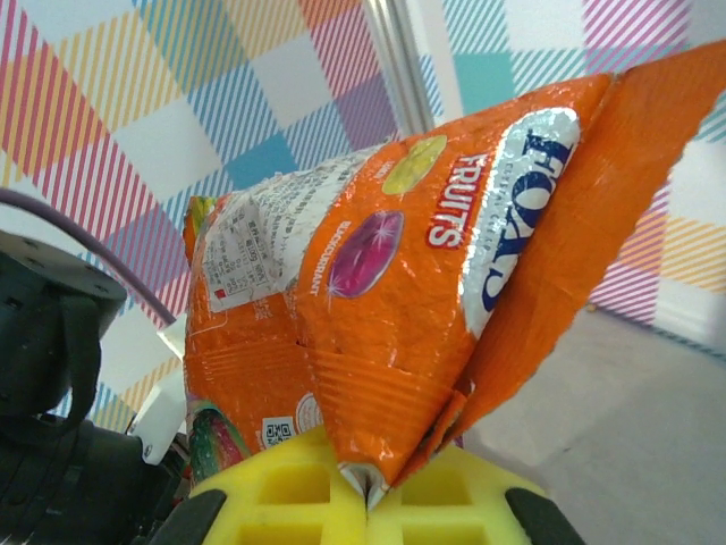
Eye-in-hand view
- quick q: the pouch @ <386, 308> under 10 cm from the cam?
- Yes
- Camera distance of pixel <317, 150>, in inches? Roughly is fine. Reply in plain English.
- From where the picture was taken, pixel <317, 150> is about 24 in away.
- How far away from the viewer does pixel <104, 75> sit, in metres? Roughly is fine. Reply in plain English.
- In camera coordinates, pixel <104, 75> has a depth of 0.43 m.
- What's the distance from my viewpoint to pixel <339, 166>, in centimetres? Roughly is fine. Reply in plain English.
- From the viewpoint of this photo, pixel <339, 166> is 10 cm away.
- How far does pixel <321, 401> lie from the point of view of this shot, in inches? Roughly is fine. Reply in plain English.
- The range from the camera to pixel <321, 401> is 3 in.
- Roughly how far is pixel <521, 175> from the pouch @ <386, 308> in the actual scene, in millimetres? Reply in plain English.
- Taking depth into account, pixel <521, 175> and the pouch @ <386, 308> are 28 mm apart.
